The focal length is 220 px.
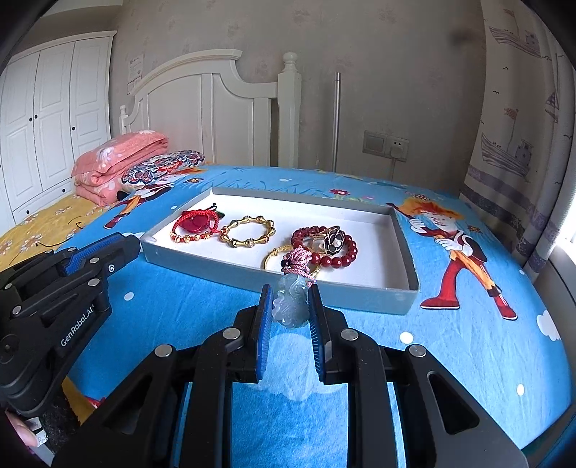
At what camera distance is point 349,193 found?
1.433 ft

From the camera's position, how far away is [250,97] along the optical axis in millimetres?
810

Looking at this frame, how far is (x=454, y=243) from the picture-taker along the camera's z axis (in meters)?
0.283

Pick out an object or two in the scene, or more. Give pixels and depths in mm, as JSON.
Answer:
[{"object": "jade pendant", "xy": [290, 304], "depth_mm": 122}]

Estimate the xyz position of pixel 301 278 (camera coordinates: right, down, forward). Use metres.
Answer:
(0.007, 0.024, 0.131)

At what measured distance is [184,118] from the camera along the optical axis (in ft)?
3.291

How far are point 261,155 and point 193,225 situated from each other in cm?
74.3

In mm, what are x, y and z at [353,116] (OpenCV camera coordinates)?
(245, -468, 740)

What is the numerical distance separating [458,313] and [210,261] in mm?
256

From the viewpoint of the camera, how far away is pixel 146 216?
0.339 metres

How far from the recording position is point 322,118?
79.2 centimetres

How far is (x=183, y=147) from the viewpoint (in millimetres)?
1098

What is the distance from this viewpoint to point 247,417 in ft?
0.351

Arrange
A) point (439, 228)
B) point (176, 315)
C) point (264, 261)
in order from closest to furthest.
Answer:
point (176, 315) < point (264, 261) < point (439, 228)

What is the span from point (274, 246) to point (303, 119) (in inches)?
29.62

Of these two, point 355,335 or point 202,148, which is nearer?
point 355,335

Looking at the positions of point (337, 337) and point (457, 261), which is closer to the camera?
point (337, 337)

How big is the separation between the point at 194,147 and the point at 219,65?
469 mm
